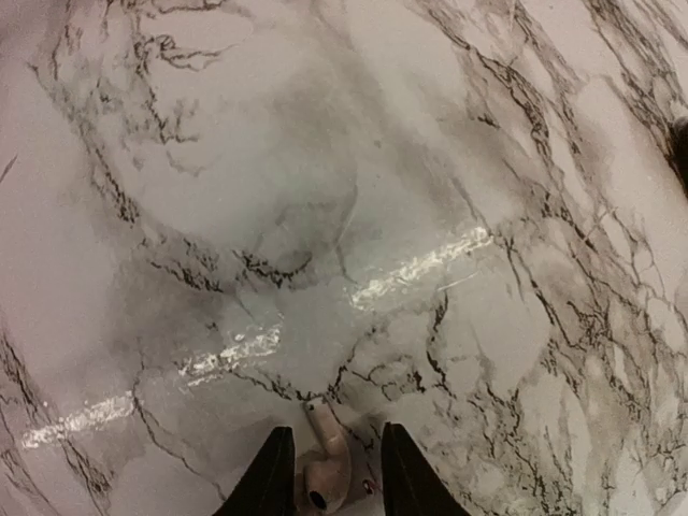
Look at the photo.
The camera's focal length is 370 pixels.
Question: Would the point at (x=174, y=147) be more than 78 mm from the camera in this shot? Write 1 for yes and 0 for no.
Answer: 1

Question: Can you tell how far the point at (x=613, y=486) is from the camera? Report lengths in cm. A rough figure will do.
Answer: about 10 cm

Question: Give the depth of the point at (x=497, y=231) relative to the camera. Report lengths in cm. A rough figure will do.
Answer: about 11 cm

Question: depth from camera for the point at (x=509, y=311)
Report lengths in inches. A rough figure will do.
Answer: about 4 in

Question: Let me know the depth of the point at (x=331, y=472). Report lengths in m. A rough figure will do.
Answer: about 0.09 m

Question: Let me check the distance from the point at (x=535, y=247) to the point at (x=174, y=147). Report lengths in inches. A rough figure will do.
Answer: about 5 in

